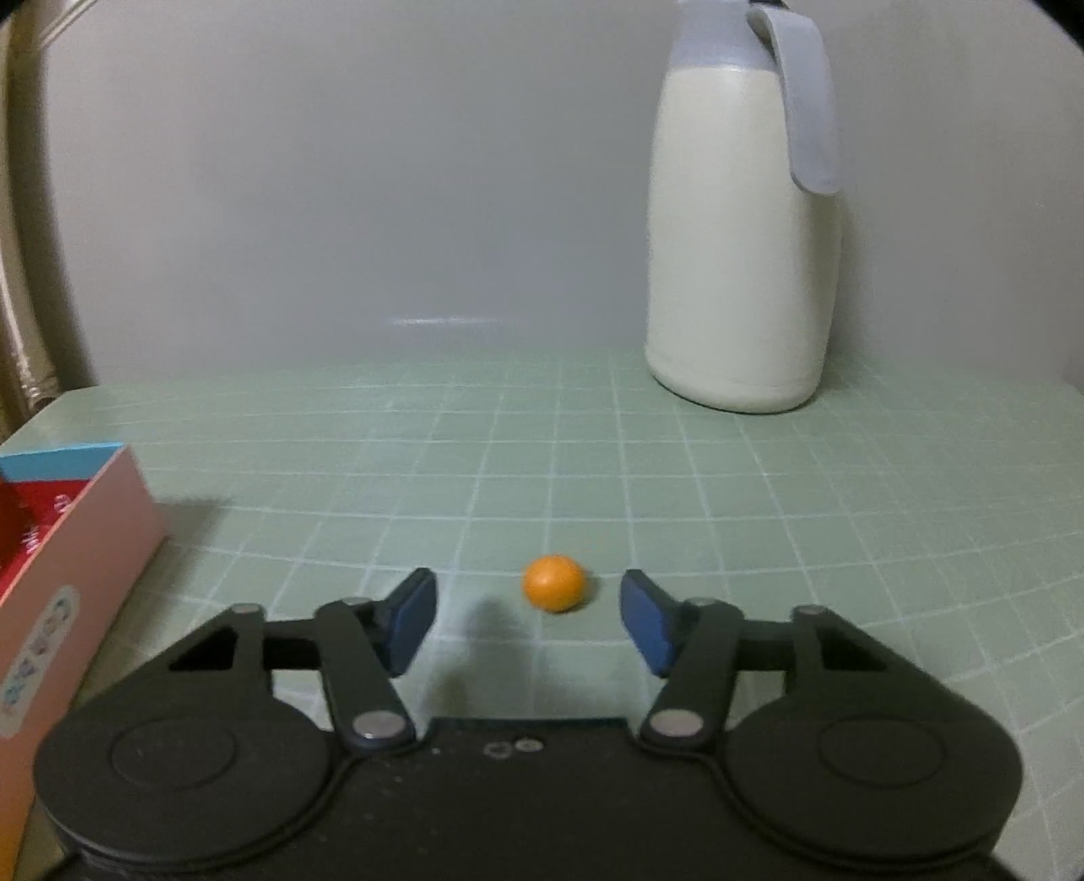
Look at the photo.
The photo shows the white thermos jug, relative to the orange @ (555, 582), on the right.
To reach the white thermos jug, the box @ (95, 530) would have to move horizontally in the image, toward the right.
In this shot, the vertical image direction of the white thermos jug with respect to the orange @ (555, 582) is up.
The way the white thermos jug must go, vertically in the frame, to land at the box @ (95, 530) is down.
